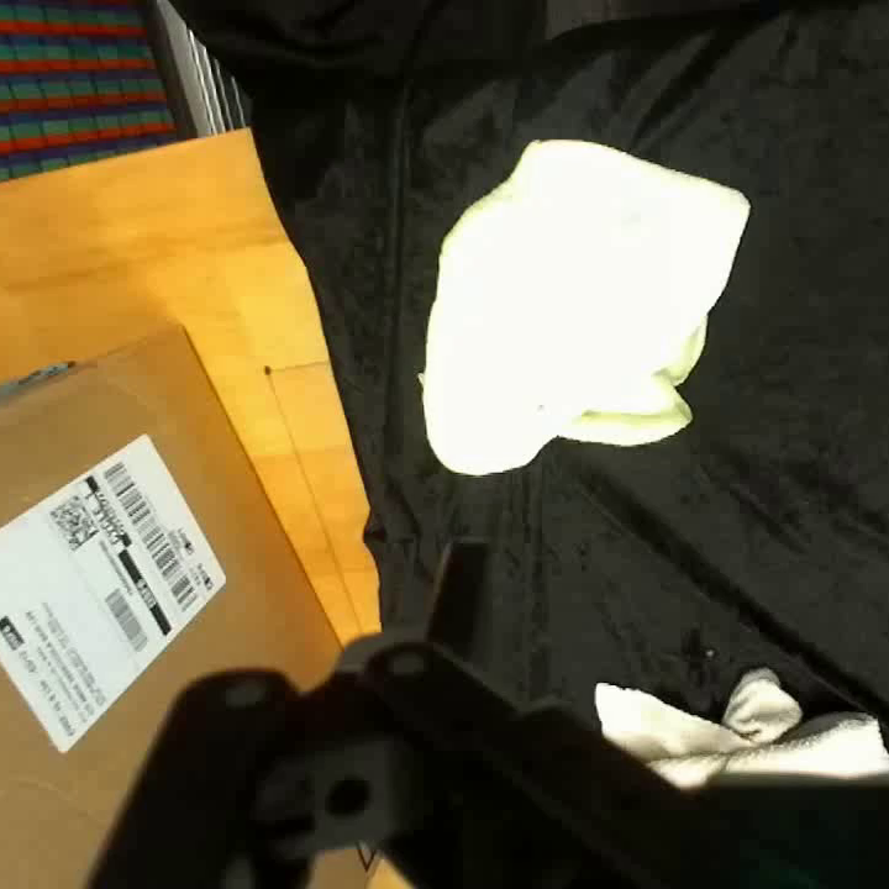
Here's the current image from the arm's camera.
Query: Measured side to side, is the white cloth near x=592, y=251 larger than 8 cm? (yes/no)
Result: yes
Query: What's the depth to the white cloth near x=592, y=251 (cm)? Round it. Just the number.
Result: 47
